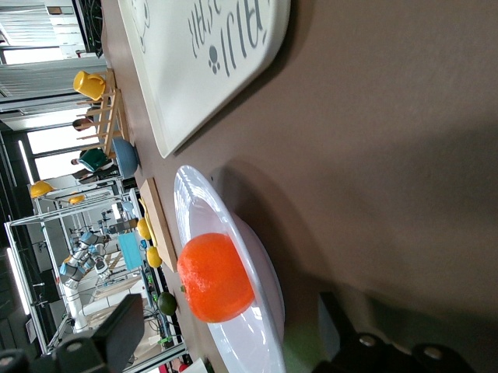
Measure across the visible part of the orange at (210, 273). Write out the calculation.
Actual span ≈ 6.6 cm
Opposite edges: (195, 237), (230, 318)
Span in pixels = √((230 - 195)² + (318 - 237)²) = 88 px
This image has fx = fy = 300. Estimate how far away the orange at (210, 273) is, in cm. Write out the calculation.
Depth = focal length · actual span / span in pixels = 300 · 6.6 / 88 = 22.5 cm
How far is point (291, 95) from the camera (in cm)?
15.2
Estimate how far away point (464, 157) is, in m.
0.085
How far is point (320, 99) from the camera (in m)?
0.133
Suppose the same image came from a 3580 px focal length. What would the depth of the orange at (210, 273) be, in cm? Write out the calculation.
Depth = focal length · actual span / span in pixels = 3580 · 6.6 / 88 = 268.5 cm
